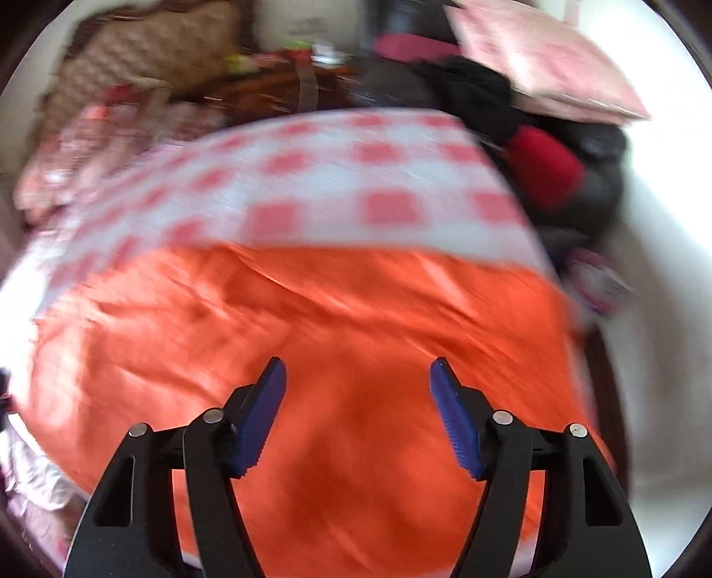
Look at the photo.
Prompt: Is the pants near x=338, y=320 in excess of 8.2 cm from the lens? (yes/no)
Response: yes

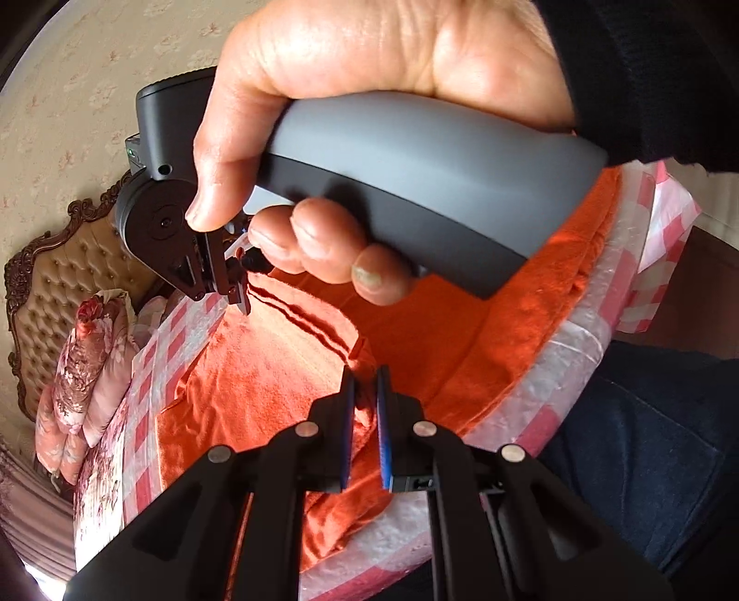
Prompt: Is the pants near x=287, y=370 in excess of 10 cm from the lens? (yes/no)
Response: yes

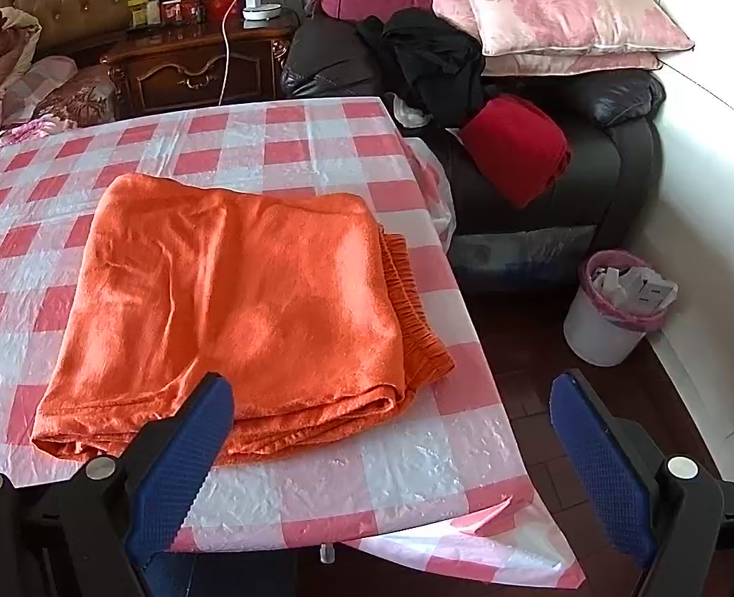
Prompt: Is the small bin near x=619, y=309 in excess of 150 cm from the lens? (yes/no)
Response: no

